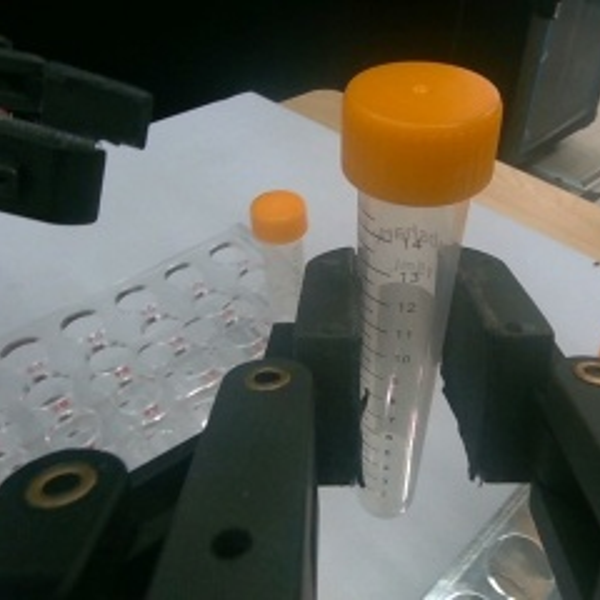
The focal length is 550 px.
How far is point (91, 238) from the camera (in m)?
0.386
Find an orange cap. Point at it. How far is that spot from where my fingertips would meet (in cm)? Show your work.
Where the fingertips would meet: at (405, 331), depth ≈ 11.2 cm
Orange cap: at (423, 106), depth ≈ 5.9 cm
Ahead = object depth - fingertip depth = 5.9 - 11.2 = -5.3 cm
Right of the fingertips ≈ -0.2 cm
Down from the fingertips ≈ -2.8 cm
Straight-line distance = √(ahead² + right² + down²) = √((-5.3)² + (-0.2)² + (-2.8)²) = 6.0 cm
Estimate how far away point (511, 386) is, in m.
0.077
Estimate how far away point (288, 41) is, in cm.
123.2
